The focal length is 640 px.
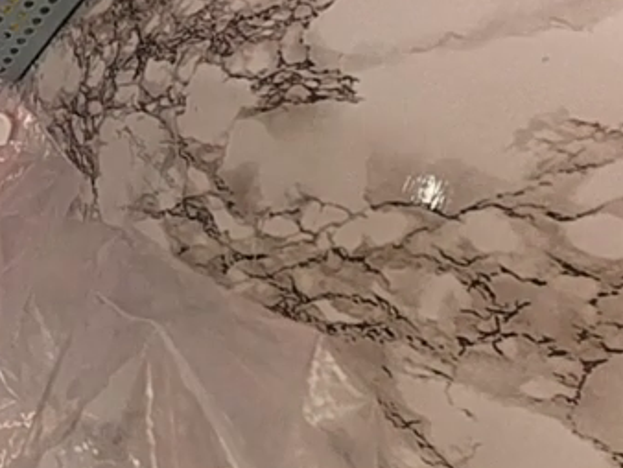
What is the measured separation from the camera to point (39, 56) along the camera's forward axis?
534 millimetres

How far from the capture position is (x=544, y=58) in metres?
0.194

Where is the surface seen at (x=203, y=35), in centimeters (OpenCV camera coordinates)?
(-5.9, -11.0, 33.8)

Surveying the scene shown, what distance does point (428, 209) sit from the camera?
212 mm

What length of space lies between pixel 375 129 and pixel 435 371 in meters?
0.094

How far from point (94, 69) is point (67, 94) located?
42 millimetres

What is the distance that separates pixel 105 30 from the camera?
438 mm

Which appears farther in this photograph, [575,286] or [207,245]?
[207,245]

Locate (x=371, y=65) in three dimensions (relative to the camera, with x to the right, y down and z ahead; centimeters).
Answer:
(2.4, -6.7, 24.5)

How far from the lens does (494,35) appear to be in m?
0.209

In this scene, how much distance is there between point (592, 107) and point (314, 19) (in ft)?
0.466

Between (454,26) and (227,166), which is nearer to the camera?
(454,26)

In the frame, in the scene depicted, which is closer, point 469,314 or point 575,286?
point 575,286

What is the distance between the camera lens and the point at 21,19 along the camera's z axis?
1.594 ft

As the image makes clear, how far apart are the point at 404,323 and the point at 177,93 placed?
0.201m

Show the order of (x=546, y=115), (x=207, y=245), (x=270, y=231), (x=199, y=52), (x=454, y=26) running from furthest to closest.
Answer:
(x=199, y=52), (x=207, y=245), (x=270, y=231), (x=454, y=26), (x=546, y=115)

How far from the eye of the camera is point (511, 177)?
7.60 inches

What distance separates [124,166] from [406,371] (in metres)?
0.229

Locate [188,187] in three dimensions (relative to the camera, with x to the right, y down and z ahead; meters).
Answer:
(-0.061, -0.023, 0.310)

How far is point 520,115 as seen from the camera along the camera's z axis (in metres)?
0.196

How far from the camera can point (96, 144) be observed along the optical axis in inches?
15.56

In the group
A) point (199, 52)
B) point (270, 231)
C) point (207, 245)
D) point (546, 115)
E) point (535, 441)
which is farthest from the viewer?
point (199, 52)

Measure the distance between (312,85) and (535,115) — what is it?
0.348 feet
